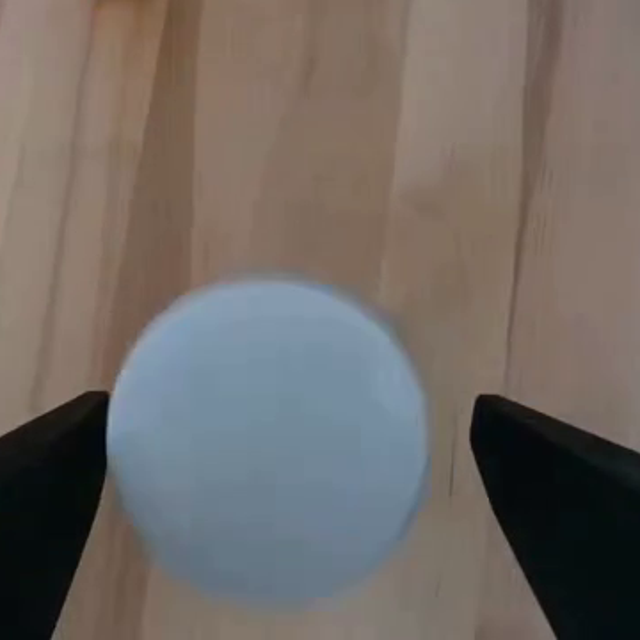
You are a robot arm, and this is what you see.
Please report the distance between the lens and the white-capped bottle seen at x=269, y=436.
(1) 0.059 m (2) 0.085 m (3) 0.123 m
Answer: (2) 0.085 m
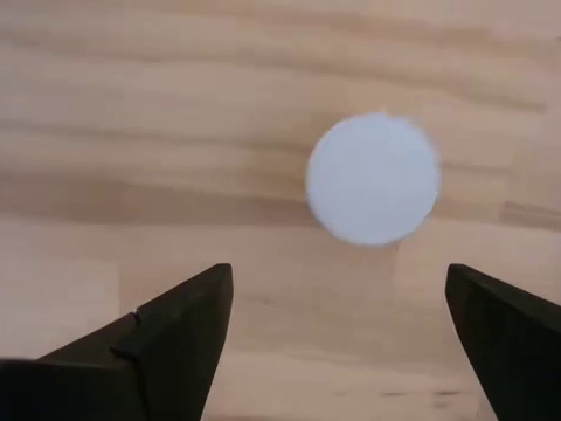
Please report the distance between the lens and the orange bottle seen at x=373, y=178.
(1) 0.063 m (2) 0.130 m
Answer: (2) 0.130 m
